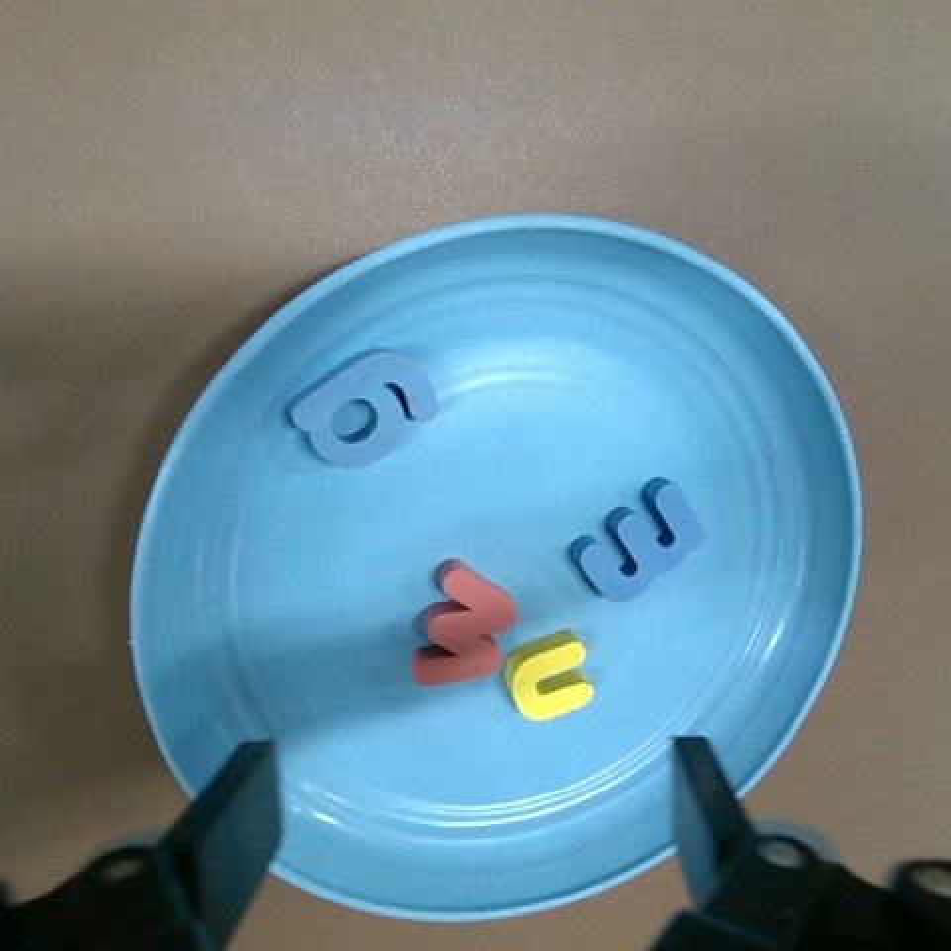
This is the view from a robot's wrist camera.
lateral correction for the blue plate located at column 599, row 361: right
wrist frame vert delta from the gripper's centerline to the blue plate: up by 9 cm
